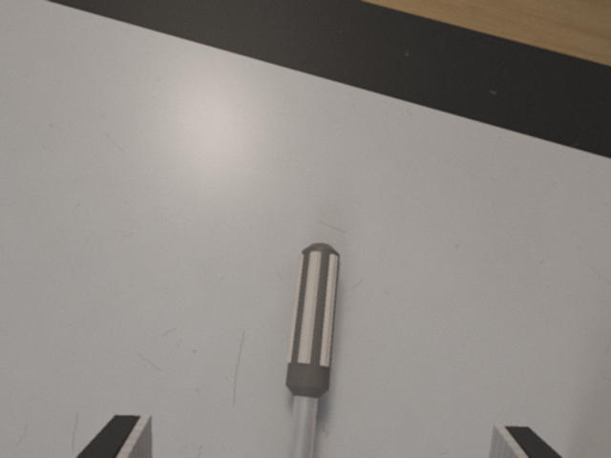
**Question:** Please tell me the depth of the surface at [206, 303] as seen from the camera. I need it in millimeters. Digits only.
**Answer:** 148

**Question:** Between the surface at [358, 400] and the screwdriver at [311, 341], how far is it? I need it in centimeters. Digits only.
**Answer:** 3.0

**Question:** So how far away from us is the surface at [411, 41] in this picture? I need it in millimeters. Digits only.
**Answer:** 218

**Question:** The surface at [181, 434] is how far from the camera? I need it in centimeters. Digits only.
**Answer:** 13.0

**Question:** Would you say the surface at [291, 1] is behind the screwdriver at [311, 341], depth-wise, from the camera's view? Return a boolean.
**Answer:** true

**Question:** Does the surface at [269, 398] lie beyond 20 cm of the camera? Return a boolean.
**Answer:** false

